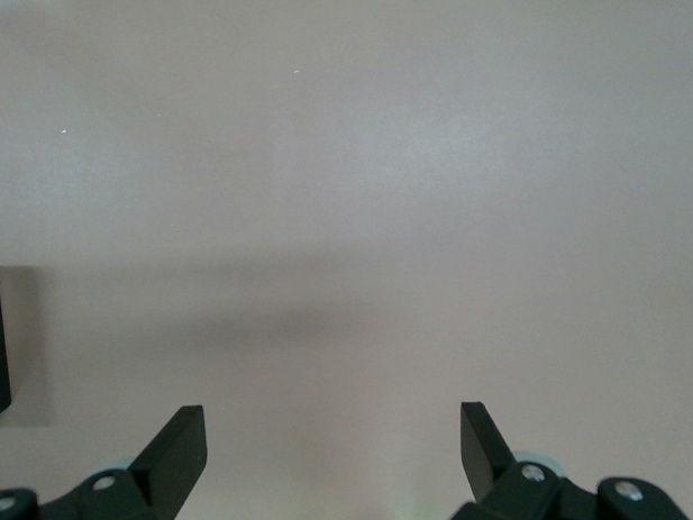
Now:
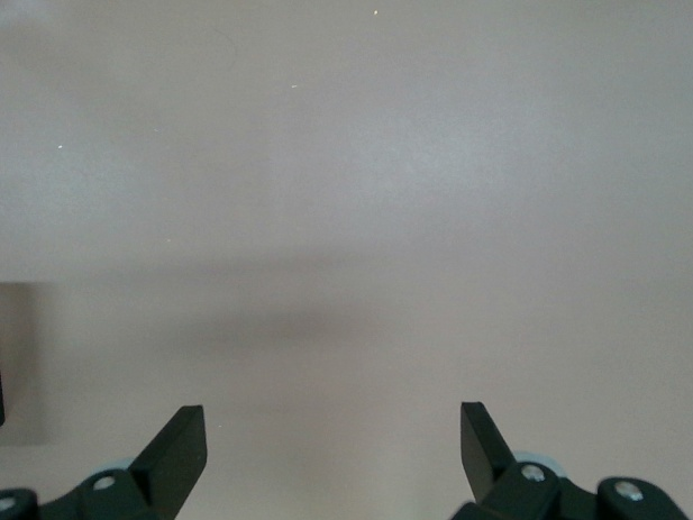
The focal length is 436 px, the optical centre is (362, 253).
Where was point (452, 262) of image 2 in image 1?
[452, 247]
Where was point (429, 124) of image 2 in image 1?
[430, 109]
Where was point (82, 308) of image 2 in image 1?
[85, 292]
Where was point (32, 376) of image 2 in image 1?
[36, 359]
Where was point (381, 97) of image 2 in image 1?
[382, 82]
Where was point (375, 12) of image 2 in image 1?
out of view
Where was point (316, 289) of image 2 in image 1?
[317, 273]
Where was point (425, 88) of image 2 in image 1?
[426, 73]
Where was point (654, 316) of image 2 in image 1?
[653, 302]
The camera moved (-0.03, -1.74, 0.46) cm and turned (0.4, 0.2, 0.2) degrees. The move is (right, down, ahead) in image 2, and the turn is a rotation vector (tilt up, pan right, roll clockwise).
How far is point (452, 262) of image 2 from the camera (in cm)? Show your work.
Match in image 1: (452, 247)
Lens distortion: small
With the camera's turn undone = (452, 247) rotated by (-0.4, -0.2, -0.2) degrees = (450, 250)
Parallax in y = 250 − 262 = -12 px
Pixels from centre = 250 − 253 = -3 px
Depth = (focal length × move down − pixels from centre × move ahead) / parallax = (436 × (-1.74) − (-3) × 0.46) / (-12) = (-758.64 − (-1.38)) / (-12) = -757.26 / (-12) = 63.1 cm
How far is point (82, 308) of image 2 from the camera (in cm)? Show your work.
Match in image 1: (85, 292)
Lens distortion: small
With the camera's turn undone = (85, 292) rotated by (-0.4, -0.2, -0.2) degrees = (83, 296)
Parallax in y = 296 − 308 = -12 px
Pixels from centre = 296 − 253 = 43 px
Depth = (focal length × move down − pixels from centre × move ahead) / parallax = (436 × (-1.74) − 43 × 0.46) / (-12) = (-758.64 − 19.78) / (-12) = -778.42 / (-12) = 64.9 cm
